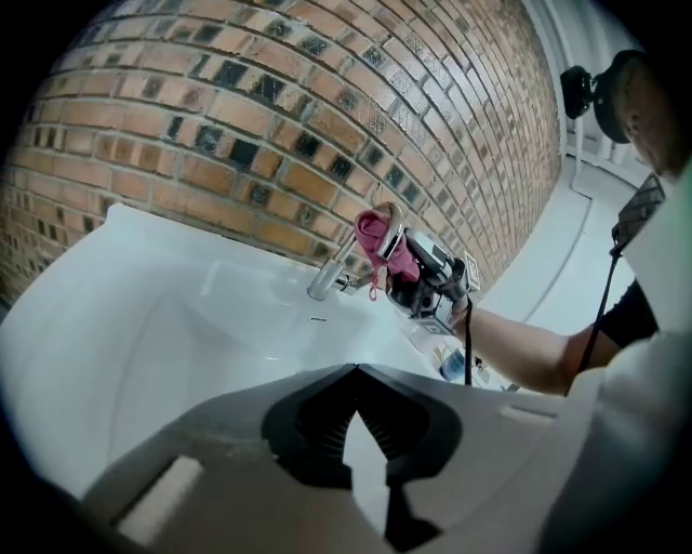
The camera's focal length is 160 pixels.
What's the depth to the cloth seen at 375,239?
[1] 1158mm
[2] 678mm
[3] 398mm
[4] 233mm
4
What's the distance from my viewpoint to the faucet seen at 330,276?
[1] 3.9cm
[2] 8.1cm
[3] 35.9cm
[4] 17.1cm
3
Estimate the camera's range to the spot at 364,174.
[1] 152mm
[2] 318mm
2
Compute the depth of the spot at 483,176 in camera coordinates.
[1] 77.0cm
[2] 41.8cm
2
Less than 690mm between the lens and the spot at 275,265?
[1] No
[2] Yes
2
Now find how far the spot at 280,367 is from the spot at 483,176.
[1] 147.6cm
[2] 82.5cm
2
